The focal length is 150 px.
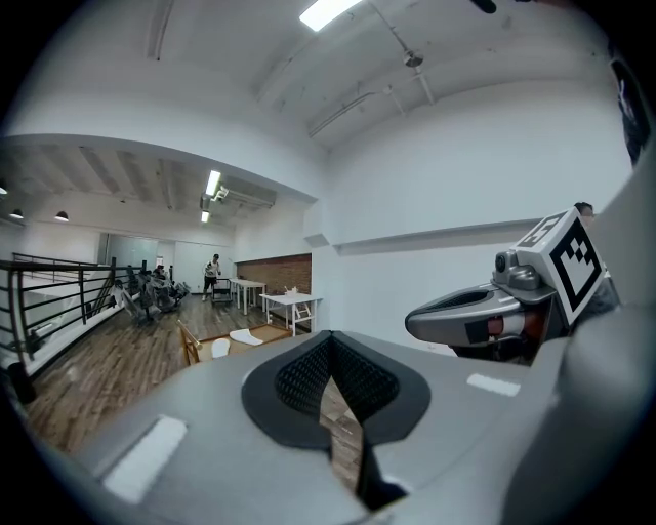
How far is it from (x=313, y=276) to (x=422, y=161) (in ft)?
6.651

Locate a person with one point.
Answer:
(212, 272)

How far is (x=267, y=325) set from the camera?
3.784ft

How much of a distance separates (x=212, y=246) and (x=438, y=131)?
6.991 m

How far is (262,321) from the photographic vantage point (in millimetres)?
3100

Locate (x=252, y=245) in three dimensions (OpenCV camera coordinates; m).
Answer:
(-2.346, -0.365, 4.377)

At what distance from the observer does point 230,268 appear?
557.5 centimetres

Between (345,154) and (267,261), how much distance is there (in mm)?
3155

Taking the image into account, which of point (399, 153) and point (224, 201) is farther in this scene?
point (224, 201)

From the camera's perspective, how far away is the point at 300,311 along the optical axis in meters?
2.030

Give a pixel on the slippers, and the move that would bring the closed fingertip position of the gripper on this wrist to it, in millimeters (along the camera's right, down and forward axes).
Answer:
(219, 349), offset (-610, 446, 555)

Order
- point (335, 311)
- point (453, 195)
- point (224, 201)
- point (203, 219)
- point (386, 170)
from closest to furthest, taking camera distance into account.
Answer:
point (453, 195), point (386, 170), point (335, 311), point (224, 201), point (203, 219)

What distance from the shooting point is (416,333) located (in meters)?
0.125

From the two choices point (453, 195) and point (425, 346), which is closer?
point (453, 195)

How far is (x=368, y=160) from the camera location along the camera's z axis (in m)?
1.784

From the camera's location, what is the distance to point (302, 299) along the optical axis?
1917mm

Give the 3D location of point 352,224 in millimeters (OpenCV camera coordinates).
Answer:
(271, -422, 1905)

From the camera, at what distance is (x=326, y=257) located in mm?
2152

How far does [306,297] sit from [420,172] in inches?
80.36
